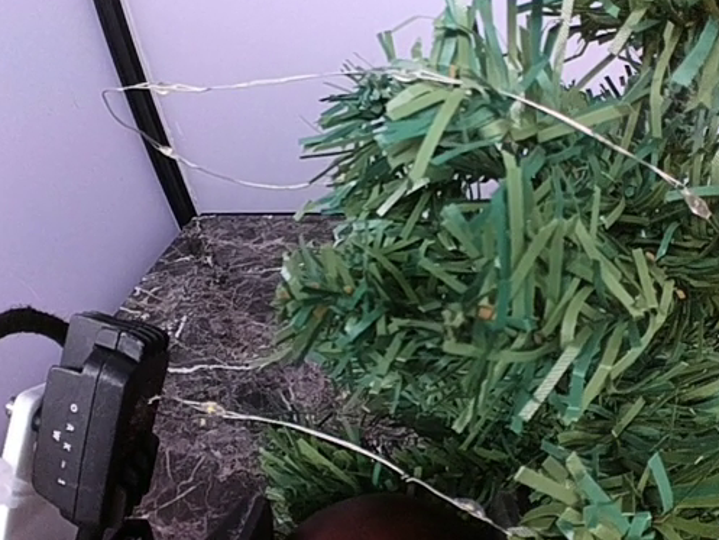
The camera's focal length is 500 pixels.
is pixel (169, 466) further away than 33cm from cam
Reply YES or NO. YES
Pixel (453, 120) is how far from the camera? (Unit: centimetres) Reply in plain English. Pixel (453, 120) lies at roughly 7.5cm from the camera.
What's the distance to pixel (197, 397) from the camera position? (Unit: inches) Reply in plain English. Pixel (197, 397) has a depth from the camera of 20.2in.
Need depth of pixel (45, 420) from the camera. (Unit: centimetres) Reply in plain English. Relative to the camera, pixel (45, 420) sits at a depth of 10.0cm.
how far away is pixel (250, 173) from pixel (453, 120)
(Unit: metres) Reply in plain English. The direct distance between pixel (453, 120) and pixel (250, 173) works out to 0.742m.
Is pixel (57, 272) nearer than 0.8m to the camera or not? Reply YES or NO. YES
